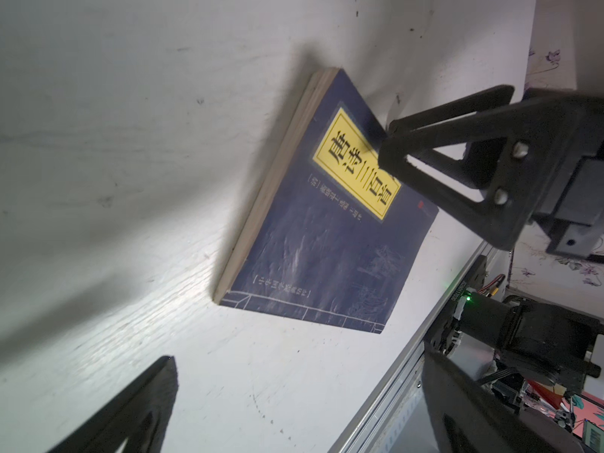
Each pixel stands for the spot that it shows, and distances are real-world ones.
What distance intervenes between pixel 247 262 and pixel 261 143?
0.059 m

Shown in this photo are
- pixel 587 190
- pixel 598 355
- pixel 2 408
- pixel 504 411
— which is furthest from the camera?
pixel 598 355

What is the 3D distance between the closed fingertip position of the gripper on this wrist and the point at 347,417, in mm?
223

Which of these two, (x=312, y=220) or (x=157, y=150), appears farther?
(x=312, y=220)

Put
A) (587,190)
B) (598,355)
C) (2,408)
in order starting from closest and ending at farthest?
(2,408) → (587,190) → (598,355)

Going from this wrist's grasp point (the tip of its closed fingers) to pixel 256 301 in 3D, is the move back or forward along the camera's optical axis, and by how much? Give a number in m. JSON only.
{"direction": "forward", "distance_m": 0.049}

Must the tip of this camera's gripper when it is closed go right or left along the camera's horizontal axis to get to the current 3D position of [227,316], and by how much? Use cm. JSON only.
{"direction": "left", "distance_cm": 4.2}

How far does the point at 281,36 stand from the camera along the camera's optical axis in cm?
12.7

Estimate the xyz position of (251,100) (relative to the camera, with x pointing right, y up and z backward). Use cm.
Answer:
(-2.5, 5.8, -12.5)

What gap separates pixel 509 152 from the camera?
127 millimetres

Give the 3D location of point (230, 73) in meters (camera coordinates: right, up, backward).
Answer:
(-0.033, 0.065, -0.116)

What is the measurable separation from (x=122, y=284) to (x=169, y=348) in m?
0.041

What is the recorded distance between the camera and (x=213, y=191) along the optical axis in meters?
0.124

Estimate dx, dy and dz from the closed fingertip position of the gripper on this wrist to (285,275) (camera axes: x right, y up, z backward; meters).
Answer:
(-0.009, 0.023, -0.057)

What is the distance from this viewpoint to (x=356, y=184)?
16.8cm

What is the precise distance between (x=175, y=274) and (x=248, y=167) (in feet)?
0.199

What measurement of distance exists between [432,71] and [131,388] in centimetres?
28.1

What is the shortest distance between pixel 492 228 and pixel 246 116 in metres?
0.139

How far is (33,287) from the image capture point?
0.091 metres

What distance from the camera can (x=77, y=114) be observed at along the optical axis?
8.7 cm

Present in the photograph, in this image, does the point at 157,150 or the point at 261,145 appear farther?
the point at 261,145

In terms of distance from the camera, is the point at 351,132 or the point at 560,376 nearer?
the point at 351,132

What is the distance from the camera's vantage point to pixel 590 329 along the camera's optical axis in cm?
29.9

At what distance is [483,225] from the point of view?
0.138m

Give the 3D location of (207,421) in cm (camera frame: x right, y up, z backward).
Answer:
(-5.7, -10.9, -15.3)

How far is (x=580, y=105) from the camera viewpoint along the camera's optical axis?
0.348ft

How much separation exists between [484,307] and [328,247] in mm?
345
